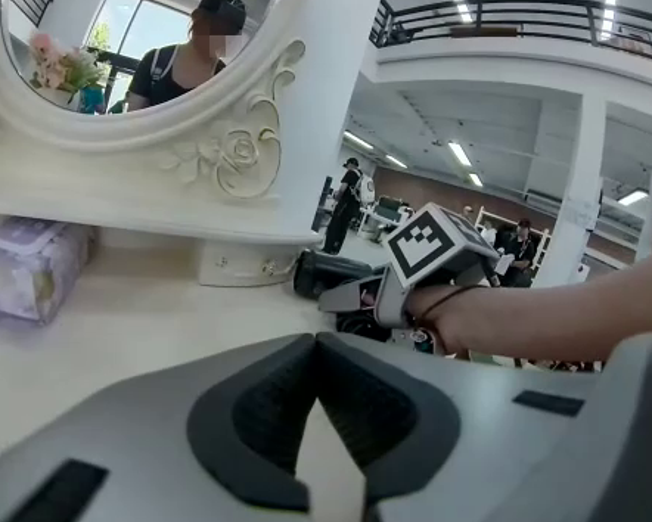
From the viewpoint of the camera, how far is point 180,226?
0.218m

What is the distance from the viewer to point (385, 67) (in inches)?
83.52

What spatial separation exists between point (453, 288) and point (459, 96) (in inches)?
135.19

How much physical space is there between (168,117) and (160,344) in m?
0.282

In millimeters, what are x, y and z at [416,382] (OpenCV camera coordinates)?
(27, 37, 62)

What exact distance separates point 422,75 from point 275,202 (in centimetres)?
267.9

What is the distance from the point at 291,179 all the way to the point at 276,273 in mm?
219

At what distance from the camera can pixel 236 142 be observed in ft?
0.991

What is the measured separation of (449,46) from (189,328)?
3024mm

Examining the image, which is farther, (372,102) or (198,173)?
(372,102)

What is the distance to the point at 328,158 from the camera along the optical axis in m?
0.511

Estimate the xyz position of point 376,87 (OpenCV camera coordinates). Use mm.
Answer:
(732, -2317, 2415)

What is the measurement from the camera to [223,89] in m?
0.244

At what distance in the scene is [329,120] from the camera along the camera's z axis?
44.8cm

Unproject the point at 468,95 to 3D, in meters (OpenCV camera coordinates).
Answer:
(1.906, -2.059, 2.114)

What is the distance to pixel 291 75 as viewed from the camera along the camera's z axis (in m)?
0.305

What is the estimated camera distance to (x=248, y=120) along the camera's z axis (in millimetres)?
300

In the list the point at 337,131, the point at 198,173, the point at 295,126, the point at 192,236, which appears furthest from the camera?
the point at 337,131

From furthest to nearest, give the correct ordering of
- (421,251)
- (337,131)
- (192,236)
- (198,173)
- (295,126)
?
(337,131) → (295,126) → (198,173) → (192,236) → (421,251)

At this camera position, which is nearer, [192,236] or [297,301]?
[192,236]

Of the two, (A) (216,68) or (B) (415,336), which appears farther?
(A) (216,68)

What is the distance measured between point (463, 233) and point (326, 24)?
1.630ft

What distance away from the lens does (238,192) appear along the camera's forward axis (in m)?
0.351
